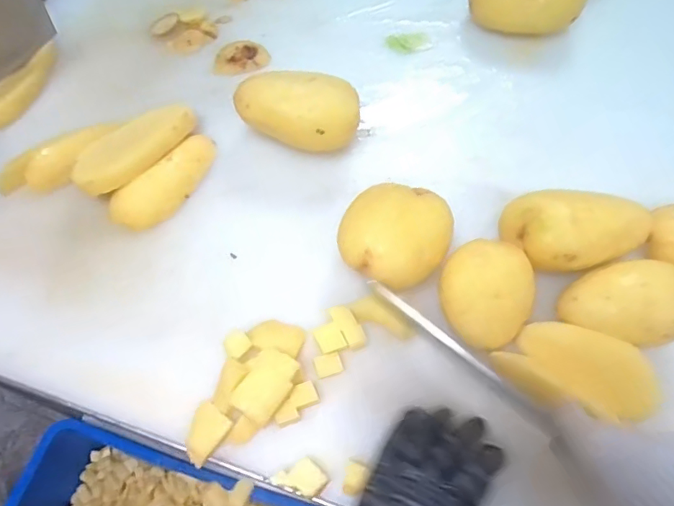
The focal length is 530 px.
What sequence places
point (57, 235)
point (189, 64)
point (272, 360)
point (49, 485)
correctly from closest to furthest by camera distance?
point (272, 360), point (57, 235), point (189, 64), point (49, 485)

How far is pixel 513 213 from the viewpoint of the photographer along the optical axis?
0.516 meters

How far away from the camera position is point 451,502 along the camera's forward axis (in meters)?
0.362

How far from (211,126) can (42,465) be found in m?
0.812

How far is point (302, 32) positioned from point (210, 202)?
282 mm

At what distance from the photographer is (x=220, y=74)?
0.635 m

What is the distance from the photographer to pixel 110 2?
0.674m

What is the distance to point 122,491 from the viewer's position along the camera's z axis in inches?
45.07

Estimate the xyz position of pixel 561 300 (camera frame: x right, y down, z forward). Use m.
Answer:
(0.214, 0.045, 0.507)

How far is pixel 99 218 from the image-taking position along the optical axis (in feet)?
1.762

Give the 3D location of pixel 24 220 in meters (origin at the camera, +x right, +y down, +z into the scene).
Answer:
(-0.310, -0.032, 0.528)

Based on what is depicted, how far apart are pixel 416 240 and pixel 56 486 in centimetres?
102.5

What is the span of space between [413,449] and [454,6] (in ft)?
1.920

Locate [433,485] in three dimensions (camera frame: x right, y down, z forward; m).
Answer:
(0.067, 0.161, 0.368)

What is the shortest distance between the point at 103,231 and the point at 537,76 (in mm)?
558

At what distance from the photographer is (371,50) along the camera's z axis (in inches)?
26.95

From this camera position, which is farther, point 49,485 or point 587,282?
point 49,485

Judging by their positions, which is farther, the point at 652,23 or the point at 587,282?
the point at 652,23

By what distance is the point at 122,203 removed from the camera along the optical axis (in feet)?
1.763

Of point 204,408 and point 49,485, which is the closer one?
point 204,408

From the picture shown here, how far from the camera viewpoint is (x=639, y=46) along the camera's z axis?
2.311ft

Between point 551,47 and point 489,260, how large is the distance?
0.376 m

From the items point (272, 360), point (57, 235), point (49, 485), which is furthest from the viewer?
point (49, 485)
